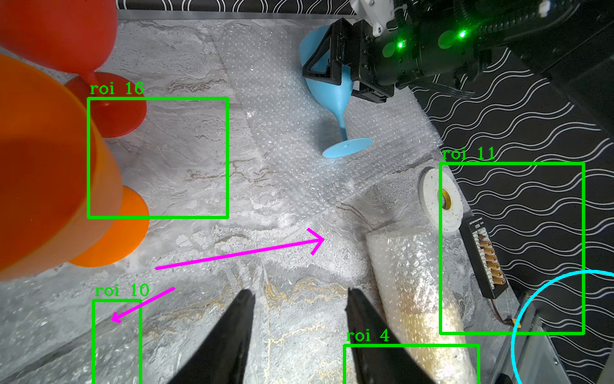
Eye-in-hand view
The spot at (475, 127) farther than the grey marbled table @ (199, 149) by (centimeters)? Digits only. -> 20.9
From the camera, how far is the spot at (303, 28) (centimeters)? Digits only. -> 40.5
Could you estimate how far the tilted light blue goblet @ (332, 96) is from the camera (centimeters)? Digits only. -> 32.0
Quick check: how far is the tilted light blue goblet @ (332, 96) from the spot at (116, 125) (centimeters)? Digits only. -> 27.0
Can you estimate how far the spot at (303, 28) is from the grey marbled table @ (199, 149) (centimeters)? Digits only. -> 30.1
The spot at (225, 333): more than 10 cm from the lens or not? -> nope
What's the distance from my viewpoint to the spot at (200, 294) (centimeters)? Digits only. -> 23.1
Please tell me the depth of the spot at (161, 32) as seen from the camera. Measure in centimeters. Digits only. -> 28.5
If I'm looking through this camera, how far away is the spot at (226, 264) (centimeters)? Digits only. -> 24.8
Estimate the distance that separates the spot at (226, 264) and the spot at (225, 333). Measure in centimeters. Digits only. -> 19.4
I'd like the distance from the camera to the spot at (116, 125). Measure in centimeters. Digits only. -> 23.4
